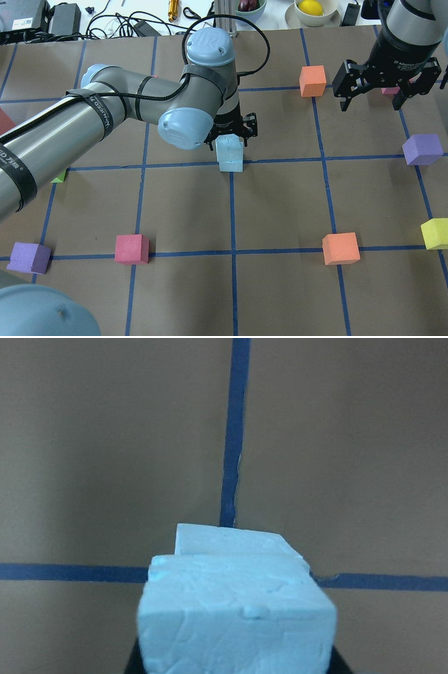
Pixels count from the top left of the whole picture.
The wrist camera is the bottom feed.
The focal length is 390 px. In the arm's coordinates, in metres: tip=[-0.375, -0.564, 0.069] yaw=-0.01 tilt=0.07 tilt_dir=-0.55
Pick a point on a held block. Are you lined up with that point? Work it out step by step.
Held block: pixel (236, 635)
Going straight down, the gripper lands at: (231, 649)
Error right in the image ≈ -0.002 m
Error up in the image ≈ 0.023 m
Image right, in the arm's axes = (cos(yaw), sin(yaw)) = (cos(-0.01), sin(-0.01)) = (1.000, -0.010)
Image up, in the arm's axes = (-sin(yaw), cos(yaw)) = (0.010, 1.000)
Move = error right · image right + error up · image up = -0.002 · (1.000, -0.010) + 0.023 · (0.010, 1.000) = (-0.002, 0.023) m
Goal = tip + move = (-0.375, -0.564) + (-0.002, 0.023) = (-0.377, -0.541) m
Length of the move = √((-0.002)² + 0.023²) = 0.023 m
Lined up (within 0.02 m)? 0.023 ≥ 0.02, so no
